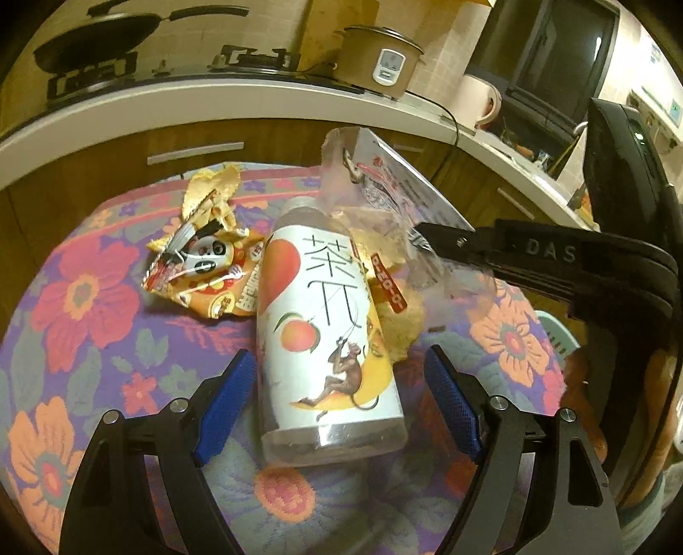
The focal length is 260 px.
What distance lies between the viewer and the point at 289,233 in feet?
0.488

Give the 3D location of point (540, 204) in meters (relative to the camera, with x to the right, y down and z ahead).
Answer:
(0.566, -0.212, 0.571)

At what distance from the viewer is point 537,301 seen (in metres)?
0.663

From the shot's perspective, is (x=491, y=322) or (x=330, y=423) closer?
(x=330, y=423)

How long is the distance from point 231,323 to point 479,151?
812mm

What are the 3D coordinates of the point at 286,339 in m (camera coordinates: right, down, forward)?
(-0.023, 0.026, 0.106)

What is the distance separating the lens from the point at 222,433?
75 millimetres

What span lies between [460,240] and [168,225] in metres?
0.246

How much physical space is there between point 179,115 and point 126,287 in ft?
0.734

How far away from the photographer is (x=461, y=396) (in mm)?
78

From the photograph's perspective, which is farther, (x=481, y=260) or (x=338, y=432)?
(x=481, y=260)

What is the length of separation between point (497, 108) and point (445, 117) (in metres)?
0.222

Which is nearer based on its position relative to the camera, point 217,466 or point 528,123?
point 217,466

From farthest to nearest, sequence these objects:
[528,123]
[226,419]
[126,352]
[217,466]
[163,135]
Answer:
[528,123] → [163,135] → [126,352] → [217,466] → [226,419]

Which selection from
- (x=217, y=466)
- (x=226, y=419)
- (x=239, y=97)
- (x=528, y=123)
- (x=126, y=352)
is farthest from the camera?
(x=528, y=123)

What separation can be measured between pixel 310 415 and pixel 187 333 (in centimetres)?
11.6

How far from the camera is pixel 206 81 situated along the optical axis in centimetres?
24.4

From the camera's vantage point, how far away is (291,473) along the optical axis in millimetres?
114

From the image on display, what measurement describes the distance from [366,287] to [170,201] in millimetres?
237

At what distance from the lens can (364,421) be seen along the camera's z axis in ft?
0.284

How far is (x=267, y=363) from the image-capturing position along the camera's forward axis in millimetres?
104

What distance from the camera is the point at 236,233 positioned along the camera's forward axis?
175 millimetres

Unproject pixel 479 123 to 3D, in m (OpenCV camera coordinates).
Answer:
(0.537, -0.601, 0.793)
